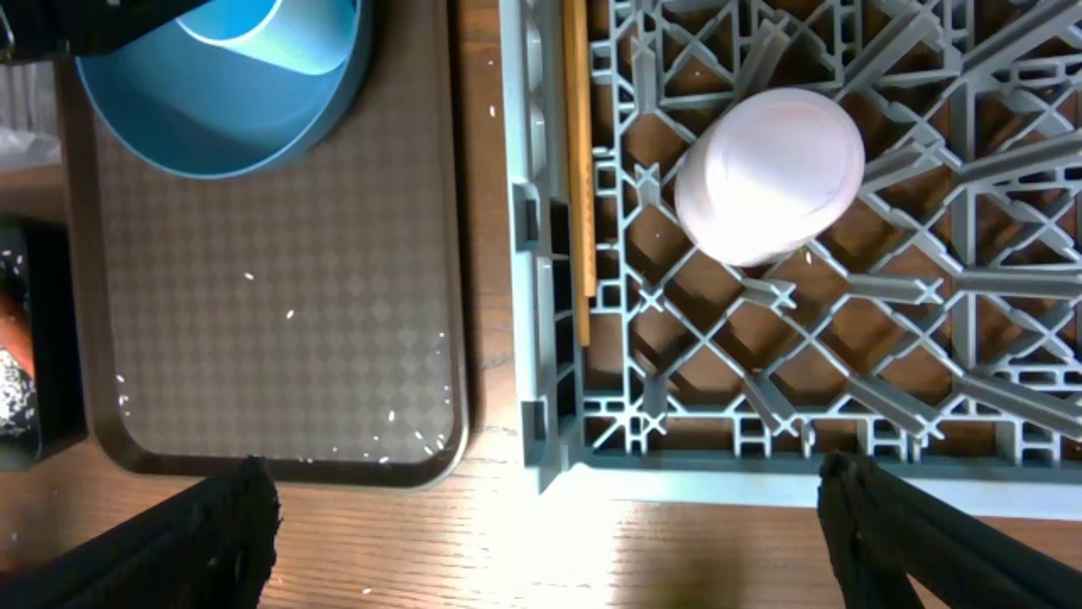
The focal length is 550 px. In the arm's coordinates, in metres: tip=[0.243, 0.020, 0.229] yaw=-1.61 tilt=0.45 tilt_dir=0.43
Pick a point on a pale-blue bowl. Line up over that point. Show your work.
Pale-blue bowl: pixel (215, 115)
Where the gripper would land: (621, 349)
Offset right in the image ≈ -0.278 m
Offset up in the image ≈ 0.153 m
Image right, in the arm's axes = (cos(yaw), sin(yaw)) = (cos(-1.61), sin(-1.61)) = (-0.039, -0.999)
Image up, in the arm's axes = (-sin(yaw), cos(yaw)) = (0.999, -0.039)
Move = offset right * image right + offset up * image up = -0.278 * (-0.039, -0.999) + 0.153 * (0.999, -0.039) = (0.164, 0.272) m
New position = tip + move = (0.243, 0.020) + (0.164, 0.272) = (0.407, 0.292) m
Distance to move = sqrt(0.164^2 + 0.272^2) = 0.318 m
Already lined up (within 0.02 m)? 0.318 >= 0.02, so no
